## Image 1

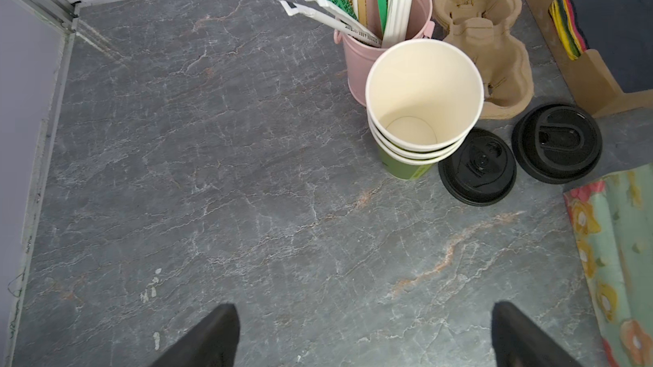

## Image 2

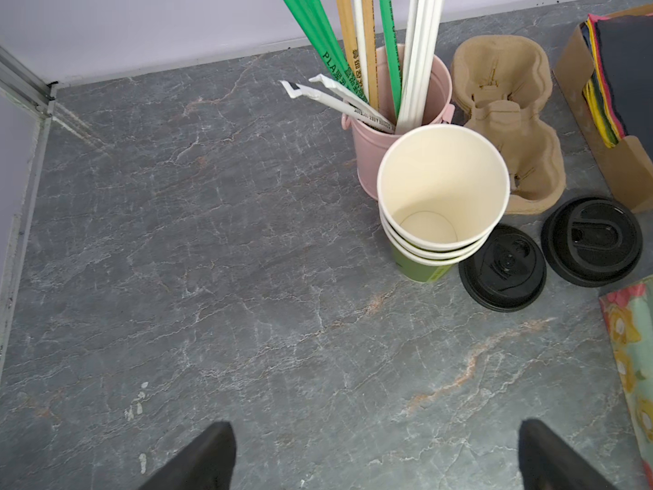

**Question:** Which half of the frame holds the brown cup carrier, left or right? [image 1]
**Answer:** right

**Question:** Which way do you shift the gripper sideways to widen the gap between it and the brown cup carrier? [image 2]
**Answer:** left

